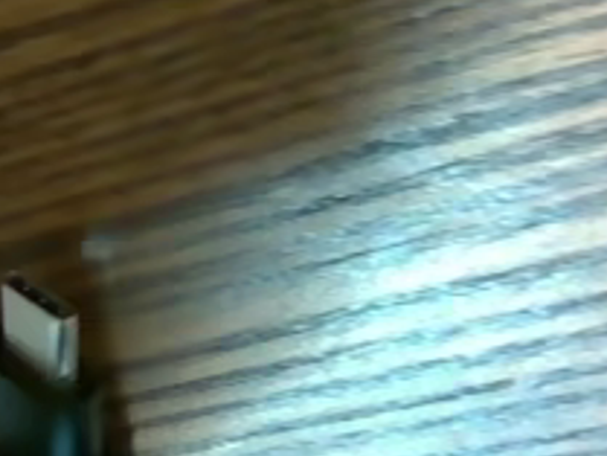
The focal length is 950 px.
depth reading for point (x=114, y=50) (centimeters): 7.2
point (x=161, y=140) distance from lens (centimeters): 7.7
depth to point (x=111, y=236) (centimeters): 8.2
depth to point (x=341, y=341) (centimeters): 9.2
